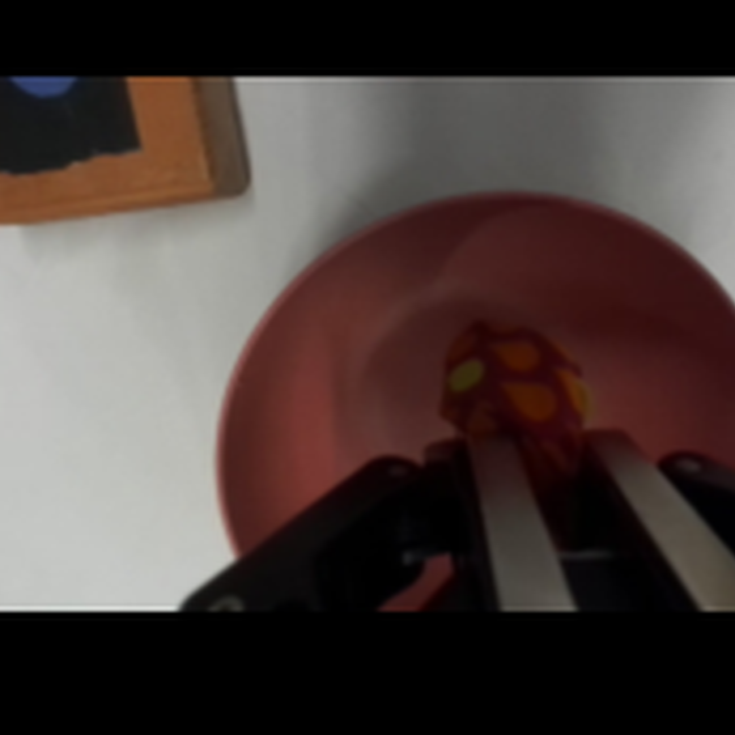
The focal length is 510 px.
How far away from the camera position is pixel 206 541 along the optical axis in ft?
0.793

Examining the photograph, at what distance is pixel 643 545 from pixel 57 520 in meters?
0.246

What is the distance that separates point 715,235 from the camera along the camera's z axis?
197 mm

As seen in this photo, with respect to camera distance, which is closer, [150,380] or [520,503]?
[520,503]

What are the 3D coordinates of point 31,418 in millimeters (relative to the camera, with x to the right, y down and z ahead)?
(-141, 21, 229)

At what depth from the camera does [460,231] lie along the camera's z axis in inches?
6.46

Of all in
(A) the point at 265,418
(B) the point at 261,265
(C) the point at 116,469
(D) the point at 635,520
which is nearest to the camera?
(D) the point at 635,520

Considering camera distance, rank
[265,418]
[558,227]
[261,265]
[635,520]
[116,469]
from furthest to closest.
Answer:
[116,469] > [261,265] > [265,418] > [558,227] > [635,520]

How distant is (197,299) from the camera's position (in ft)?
0.697

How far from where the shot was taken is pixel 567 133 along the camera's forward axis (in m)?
0.189

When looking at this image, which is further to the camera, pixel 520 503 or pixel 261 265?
pixel 261 265

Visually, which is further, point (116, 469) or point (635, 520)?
point (116, 469)

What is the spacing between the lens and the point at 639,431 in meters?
0.201

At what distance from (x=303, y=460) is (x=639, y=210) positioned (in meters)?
0.166

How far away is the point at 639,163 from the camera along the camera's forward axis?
0.626 feet

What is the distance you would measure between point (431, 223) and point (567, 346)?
0.298 feet

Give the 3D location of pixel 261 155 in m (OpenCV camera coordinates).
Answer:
(-0.040, -0.081, 0.196)

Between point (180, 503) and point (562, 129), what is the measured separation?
0.224m

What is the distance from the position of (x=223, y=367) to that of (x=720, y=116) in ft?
0.723

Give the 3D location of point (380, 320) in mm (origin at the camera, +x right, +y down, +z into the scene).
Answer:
(5, -19, 204)

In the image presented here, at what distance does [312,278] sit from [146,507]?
150 mm

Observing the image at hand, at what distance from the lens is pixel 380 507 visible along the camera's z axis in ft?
0.327

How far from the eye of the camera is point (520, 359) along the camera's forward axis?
0.131m
